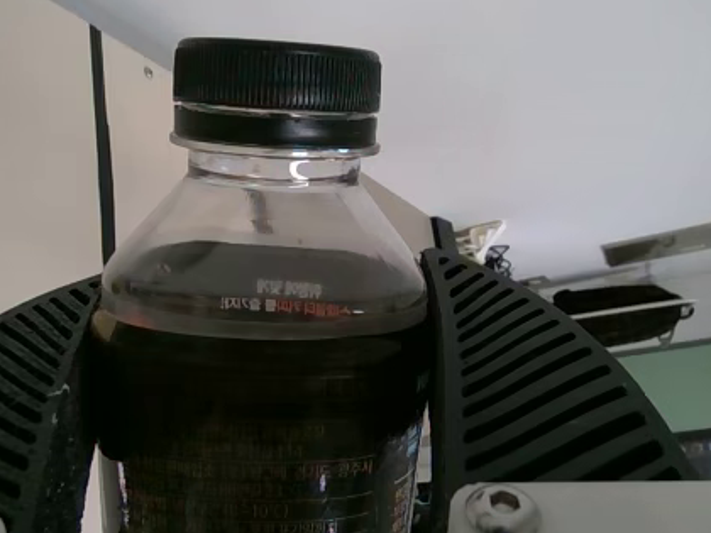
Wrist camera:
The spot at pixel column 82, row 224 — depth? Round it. 62cm
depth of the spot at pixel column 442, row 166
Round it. 127cm
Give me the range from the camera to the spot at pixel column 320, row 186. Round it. 11cm
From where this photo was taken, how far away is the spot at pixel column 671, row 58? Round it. 95cm
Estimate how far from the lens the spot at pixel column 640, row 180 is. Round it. 141cm
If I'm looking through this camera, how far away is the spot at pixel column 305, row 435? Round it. 10cm
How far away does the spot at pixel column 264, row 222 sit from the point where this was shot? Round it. 10cm
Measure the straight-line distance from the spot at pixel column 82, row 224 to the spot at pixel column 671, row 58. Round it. 82cm
